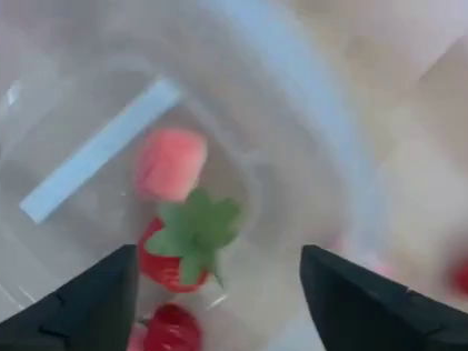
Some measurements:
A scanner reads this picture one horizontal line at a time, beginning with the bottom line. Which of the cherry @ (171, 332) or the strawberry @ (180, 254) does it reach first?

the cherry

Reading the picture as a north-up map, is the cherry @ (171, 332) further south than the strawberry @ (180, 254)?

yes

